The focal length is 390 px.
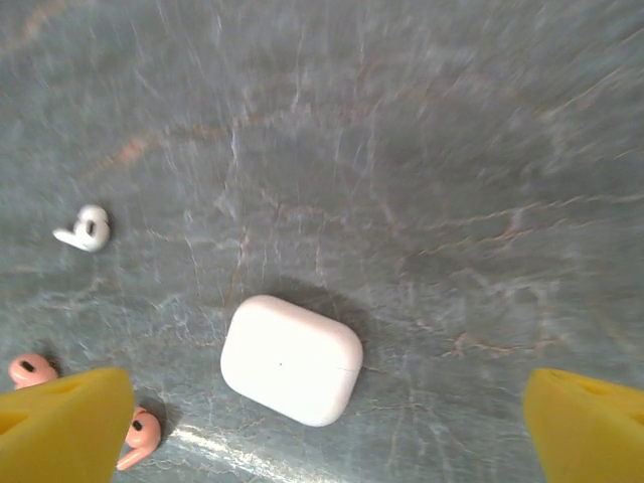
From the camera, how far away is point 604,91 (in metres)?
0.162

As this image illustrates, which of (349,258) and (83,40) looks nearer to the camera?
(349,258)

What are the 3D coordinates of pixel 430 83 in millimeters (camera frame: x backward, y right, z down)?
(-179, 48, -71)

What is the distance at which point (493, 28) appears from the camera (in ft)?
0.575

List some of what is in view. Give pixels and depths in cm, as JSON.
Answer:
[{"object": "coral earbuds", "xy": [139, 436], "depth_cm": 18.2}, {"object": "white earbud", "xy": [86, 229], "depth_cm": 20.1}]

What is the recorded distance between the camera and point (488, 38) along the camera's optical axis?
0.175 meters

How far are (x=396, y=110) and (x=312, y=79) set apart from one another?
0.045m

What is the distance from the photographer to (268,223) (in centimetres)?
19.1

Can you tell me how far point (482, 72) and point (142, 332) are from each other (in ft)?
0.677

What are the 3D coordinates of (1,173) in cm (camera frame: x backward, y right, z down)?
(-23.3, -19.4, -3.9)

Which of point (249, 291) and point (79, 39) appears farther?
point (79, 39)

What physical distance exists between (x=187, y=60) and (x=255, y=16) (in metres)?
0.043

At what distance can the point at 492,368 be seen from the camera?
16.2 cm

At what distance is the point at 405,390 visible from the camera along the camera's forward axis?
0.554 feet

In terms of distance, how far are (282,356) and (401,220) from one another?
7.8cm

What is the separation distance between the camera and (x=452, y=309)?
0.168 meters

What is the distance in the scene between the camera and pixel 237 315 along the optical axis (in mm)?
172

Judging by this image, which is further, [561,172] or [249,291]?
[249,291]
